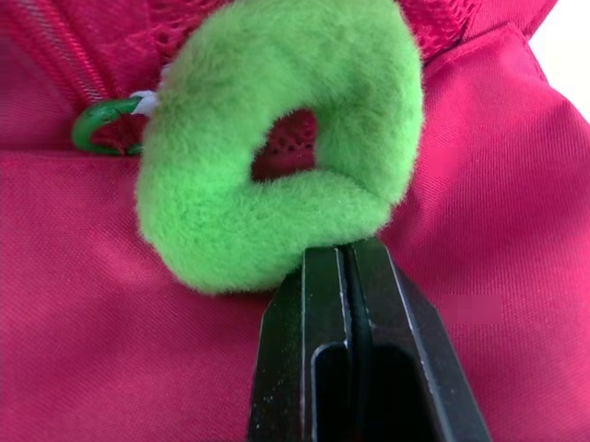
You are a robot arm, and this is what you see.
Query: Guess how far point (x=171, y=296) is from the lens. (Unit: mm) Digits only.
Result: 86
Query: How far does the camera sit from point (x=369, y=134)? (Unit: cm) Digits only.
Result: 7.3
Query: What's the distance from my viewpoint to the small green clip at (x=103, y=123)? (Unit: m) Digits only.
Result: 0.085
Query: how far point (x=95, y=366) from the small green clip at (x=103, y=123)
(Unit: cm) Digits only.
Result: 5.6
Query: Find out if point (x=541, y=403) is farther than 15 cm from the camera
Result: Nope.
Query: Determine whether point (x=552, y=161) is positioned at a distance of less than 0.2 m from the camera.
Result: Yep.
